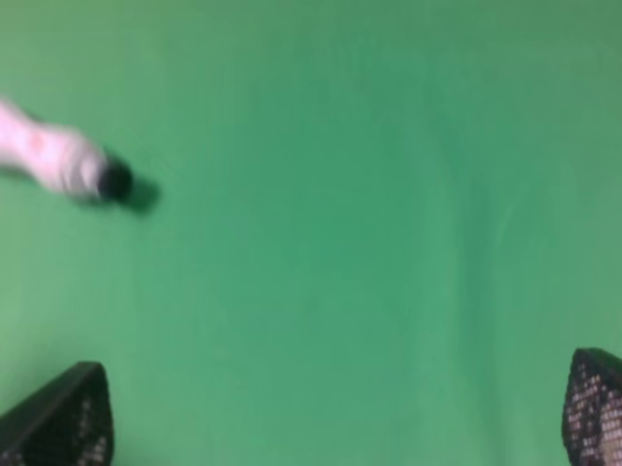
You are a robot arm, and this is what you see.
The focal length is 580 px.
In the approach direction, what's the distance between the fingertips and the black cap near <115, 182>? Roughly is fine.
0.28 m along the approach axis.

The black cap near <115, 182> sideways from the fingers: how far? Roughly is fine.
Probably 0.13 m to the left.

